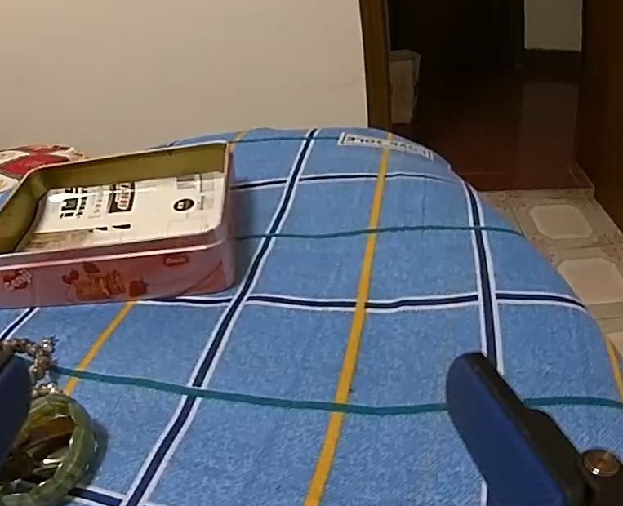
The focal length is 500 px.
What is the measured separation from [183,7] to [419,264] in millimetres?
1267

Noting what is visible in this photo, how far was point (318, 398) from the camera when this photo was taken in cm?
25.2

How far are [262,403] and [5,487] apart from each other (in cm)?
14.0

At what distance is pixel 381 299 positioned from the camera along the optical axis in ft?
1.01

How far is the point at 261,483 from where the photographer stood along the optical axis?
0.21m

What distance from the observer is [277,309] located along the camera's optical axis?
31.0cm

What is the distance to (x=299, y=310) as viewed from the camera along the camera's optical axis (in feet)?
1.01

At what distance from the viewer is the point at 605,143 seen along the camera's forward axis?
143.4cm

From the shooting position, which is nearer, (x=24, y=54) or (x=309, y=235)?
(x=309, y=235)

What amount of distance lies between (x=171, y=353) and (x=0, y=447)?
209 mm

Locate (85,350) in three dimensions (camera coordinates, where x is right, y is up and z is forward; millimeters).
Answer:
(-142, -65, 291)

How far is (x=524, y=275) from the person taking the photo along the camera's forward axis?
0.988 feet

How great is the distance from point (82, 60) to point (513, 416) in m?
1.62

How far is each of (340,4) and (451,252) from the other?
1.17 metres

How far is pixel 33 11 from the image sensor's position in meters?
1.27

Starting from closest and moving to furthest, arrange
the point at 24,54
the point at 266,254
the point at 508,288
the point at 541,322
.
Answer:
the point at 541,322 → the point at 508,288 → the point at 266,254 → the point at 24,54

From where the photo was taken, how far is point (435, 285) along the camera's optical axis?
308mm

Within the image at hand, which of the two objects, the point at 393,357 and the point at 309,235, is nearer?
the point at 393,357

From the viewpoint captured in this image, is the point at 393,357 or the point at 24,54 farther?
the point at 24,54

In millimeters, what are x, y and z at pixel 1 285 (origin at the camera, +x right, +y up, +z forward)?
(-225, -28, 316)

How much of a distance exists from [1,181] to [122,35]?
0.97 metres

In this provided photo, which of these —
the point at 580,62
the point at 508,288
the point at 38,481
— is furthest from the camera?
the point at 580,62

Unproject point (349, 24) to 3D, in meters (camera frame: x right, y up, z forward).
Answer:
(0.124, 0.635, 1.304)
